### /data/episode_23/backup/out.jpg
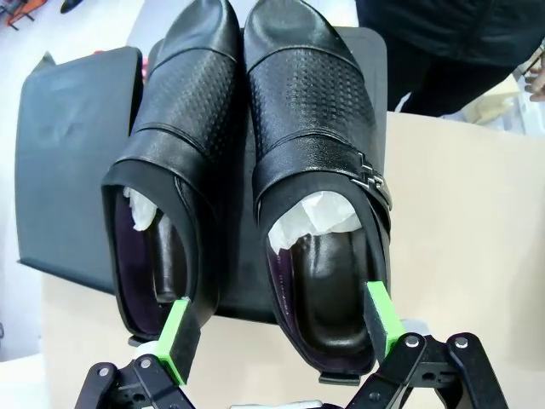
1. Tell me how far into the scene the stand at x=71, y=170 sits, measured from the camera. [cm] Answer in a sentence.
The stand at x=71, y=170 appears at a camera distance of 28.2cm.
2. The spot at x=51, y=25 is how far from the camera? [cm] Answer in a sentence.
From the viewpoint of this photo, the spot at x=51, y=25 is 187.3cm away.
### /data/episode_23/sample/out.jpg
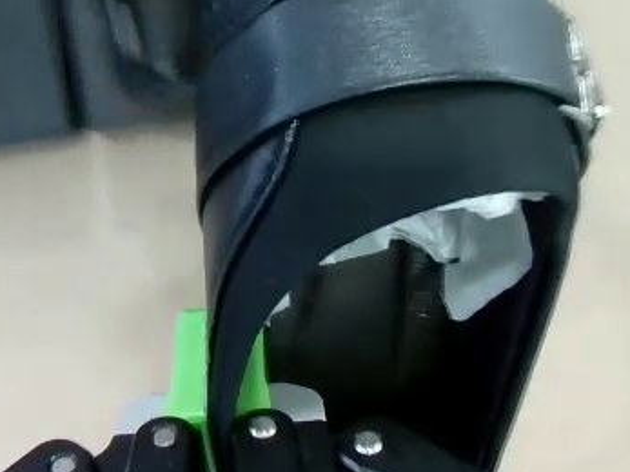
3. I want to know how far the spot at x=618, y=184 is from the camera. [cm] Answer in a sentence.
The range from the camera to the spot at x=618, y=184 is 50.7cm.
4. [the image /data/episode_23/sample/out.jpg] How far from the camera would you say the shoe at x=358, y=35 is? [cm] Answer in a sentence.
Looking through the camera, the shoe at x=358, y=35 is about 9.7cm away.
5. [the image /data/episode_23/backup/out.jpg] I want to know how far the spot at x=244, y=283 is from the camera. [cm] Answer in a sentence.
The camera is separated from the spot at x=244, y=283 by 26.1cm.
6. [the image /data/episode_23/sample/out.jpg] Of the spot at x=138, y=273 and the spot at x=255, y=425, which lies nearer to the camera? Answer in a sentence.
Of the two, the spot at x=138, y=273 and the spot at x=255, y=425, the one nearest the camera is the spot at x=255, y=425.
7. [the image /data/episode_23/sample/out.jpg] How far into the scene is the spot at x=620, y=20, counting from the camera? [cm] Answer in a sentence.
By my estimate, the spot at x=620, y=20 is 51.4cm from the camera.
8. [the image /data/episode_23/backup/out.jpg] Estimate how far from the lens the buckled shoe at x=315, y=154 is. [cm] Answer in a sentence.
From where the picture was taken, the buckled shoe at x=315, y=154 is about 15.2cm away.
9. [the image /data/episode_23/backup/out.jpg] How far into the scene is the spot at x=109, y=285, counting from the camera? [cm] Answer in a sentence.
The distance from the camera to the spot at x=109, y=285 is 28.6cm.
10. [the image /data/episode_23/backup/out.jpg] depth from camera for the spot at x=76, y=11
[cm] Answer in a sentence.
In camera coordinates, the spot at x=76, y=11 has a depth of 181.7cm.
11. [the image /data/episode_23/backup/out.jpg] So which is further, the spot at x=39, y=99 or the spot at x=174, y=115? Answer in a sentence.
Between the spot at x=174, y=115 and the spot at x=39, y=99, the one that lies farther from the camera is the spot at x=39, y=99.
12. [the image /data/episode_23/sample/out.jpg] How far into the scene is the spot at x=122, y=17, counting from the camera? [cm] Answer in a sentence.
Seen from the camera, the spot at x=122, y=17 lies at a depth of 35.0cm.
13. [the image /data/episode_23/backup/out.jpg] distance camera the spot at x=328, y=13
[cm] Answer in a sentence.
Along the camera's viewing axis, the spot at x=328, y=13 is 137.7cm out.
